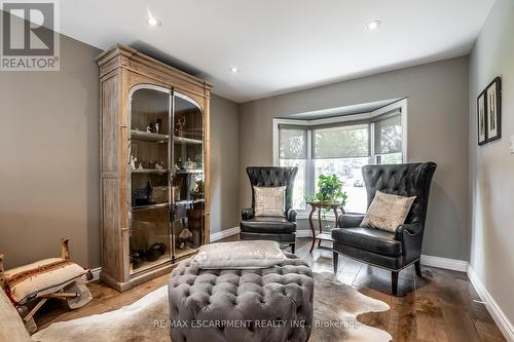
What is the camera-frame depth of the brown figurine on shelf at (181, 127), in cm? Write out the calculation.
Edge pixels: (181, 116), (179, 136)
Physical size across the line of sight: about 26.2 cm
Size in pixels = sqrt((181 - 179)^2 + (136 - 116)^2) = 20 px
Focal length: about 240 px
Distance from the camera = focal length * physical size / size in pixels = 240 * 26.2 / 20 = 314.4 cm
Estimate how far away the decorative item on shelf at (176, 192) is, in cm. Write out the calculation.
Edge pixels: (176, 185), (176, 201)
Physical size across the line of sight: about 19.8 cm
Size in pixels = 201 - 185 = 16 px
Distance from the camera = focal length * physical size / size in pixels = 240 * 19.8 / 16 = 297.0 cm
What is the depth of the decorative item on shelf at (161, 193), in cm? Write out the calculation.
Edge pixels: (160, 186), (160, 203)
Physical size across the line of sight: about 20.4 cm
Size in pixels = 203 - 186 = 17 px
Distance from the camera = focal length * physical size / size in pixels = 240 * 20.4 / 17 = 288.0 cm
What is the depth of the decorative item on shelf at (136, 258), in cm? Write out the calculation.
Edge pixels: (137, 250), (137, 268)
Physical size across the line of sight: about 19.8 cm
Size in pixels = 268 - 250 = 18 px
Distance from the camera = focal length * physical size / size in pixels = 240 * 19.8 / 18 = 264.0 cm
